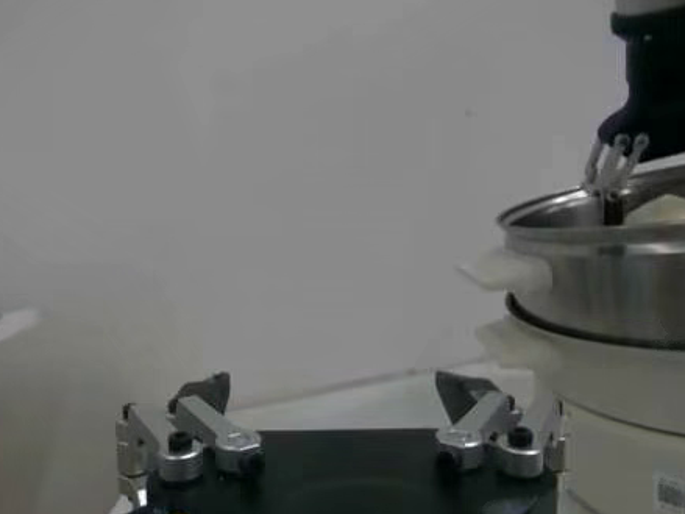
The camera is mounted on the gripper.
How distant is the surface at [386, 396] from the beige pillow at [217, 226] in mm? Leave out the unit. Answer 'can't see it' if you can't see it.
can't see it
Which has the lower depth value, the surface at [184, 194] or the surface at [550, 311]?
surface at [550, 311]
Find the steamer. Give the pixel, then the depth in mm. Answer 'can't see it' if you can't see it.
[654, 275], 304 millimetres
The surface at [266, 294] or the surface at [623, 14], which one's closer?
surface at [623, 14]
